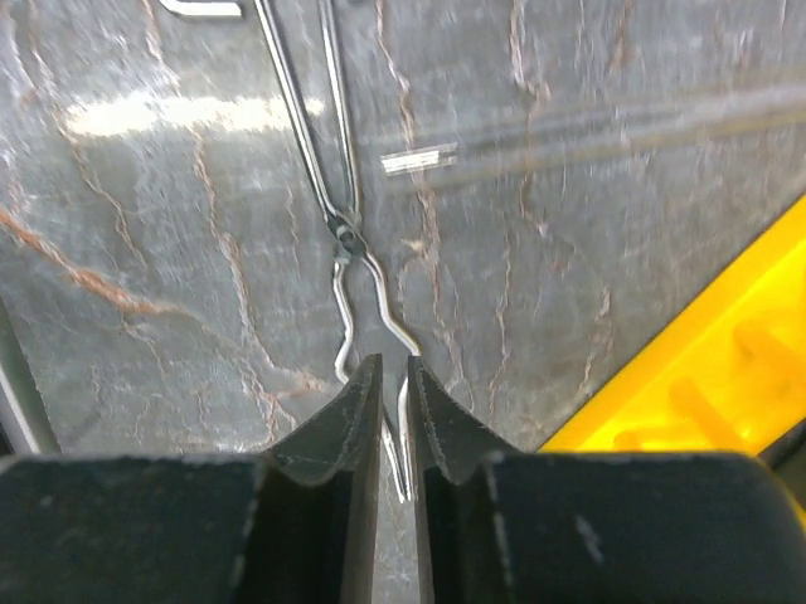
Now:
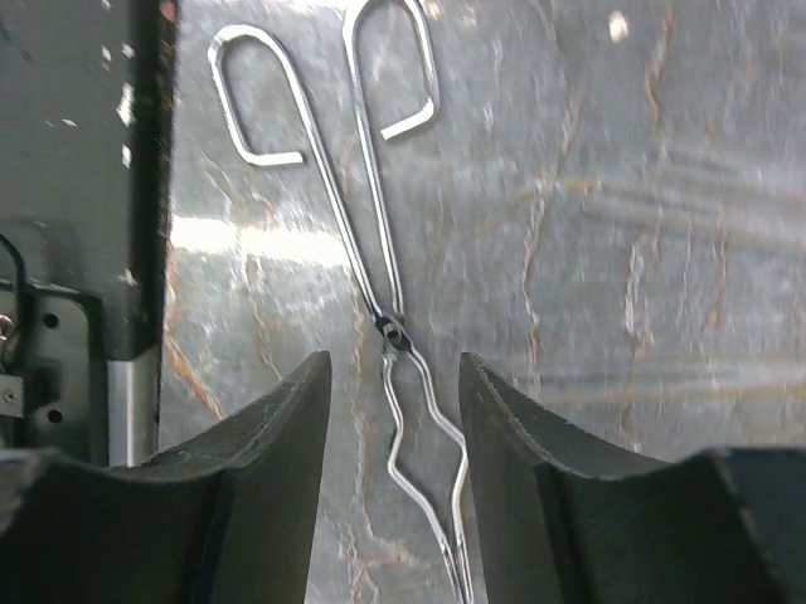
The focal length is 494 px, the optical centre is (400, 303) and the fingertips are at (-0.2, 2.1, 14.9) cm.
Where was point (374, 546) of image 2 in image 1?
[279, 378]
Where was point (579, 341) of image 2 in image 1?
[461, 106]
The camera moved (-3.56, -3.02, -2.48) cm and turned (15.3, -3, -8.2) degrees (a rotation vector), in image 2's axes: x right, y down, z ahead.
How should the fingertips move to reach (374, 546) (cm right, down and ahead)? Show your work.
Match in image 1: (279, 378)
Lens distortion: small
Without the rotation = (279, 378) rotated by (-15.3, 3, 8.2) degrees = (278, 502)
Disparity in x = 278 - 374 = -96 px
Pixels from centre = 278 - 400 = -122 px
Depth = (focal length × move right - pixels from centre × move ahead) / disparity = (494 × (-3.56) - (-122) × (-2.48)) / (-96) = (-1758.64 - 302.56) / (-96) = -2061.2 / (-96) = 21.5 cm
Right of the camera = (x - centre x) × depth / focal length = (374 - 400) × 21.5 / 494 = -1.1 cm
Down from the camera = (y - centre y) × depth / focal length = (546 - 303) × 21.5 / 494 = 10.6 cm
From the fingertips = (right, down, depth) - fingertips = (-1.1, 10.6, 21.5) - (-0.2, 2.1, 14.9) = (-0.9, 8.5, 6.6) cm
Is that point where the fingertips would close? no
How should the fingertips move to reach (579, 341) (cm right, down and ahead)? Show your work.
Match in image 1: (461, 106)
Lens distortion: small
Without the rotation = (461, 106) rotated by (-15.3, 3, 8.2) degrees = (500, 257)
Disparity in y = 257 - 341 = -84 px
Pixels from centre = 257 - 303 = -46 px
Depth = (focal length × move down - pixels from centre × move ahead) / disparity = (494 × (-3.02) - (-46) × (-2.48)) / (-84) = (-1491.88 - 114.08) / (-84) = -1605.96 / (-84) = 19.1 cm
Right of the camera = (x - centre x) × depth / focal length = (579 - 400) × 19.1 / 494 = 6.9 cm
Down from the camera = (y - centre y) × depth / focal length = (341 - 303) × 19.1 / 494 = 1.5 cm
From the fingertips = (right, down, depth) - fingertips = (6.9, 1.5, 19.1) - (-0.2, 2.1, 14.9) = (7.1, -0.6, 4.2) cm
Is that point where the fingertips would close? no
